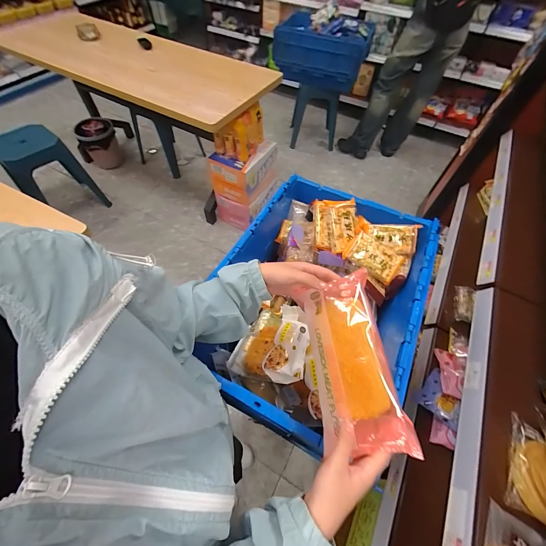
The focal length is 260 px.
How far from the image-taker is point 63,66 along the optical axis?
1.330 m

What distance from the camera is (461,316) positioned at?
93.9 centimetres

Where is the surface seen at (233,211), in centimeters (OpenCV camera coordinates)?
(-25.3, -39.9, 170.7)

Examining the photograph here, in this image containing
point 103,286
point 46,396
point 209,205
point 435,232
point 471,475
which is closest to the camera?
point 46,396

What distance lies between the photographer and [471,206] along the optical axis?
1416mm

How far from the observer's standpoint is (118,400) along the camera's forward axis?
0.653 feet

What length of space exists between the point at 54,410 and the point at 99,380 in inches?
1.12

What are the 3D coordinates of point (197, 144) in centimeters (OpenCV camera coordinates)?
(-66.0, -111.5, 230.3)

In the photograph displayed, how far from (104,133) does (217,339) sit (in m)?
2.177

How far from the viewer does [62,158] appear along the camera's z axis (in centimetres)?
153.3

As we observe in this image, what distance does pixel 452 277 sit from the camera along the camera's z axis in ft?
3.468

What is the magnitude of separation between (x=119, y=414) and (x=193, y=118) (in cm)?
123.3

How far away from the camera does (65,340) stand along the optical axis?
17.6cm

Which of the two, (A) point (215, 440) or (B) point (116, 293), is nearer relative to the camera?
(B) point (116, 293)

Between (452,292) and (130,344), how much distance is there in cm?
112.3

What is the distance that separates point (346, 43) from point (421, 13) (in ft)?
1.630

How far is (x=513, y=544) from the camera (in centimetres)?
40.3

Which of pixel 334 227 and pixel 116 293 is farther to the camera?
pixel 334 227

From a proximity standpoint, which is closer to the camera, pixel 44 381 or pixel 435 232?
pixel 44 381

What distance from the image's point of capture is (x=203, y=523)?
0.240m

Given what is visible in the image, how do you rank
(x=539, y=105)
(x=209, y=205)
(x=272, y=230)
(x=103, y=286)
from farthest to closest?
1. (x=209, y=205)
2. (x=539, y=105)
3. (x=272, y=230)
4. (x=103, y=286)

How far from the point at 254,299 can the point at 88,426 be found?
0.850ft

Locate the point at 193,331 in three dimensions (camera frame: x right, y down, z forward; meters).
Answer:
(-0.120, 0.087, 0.397)
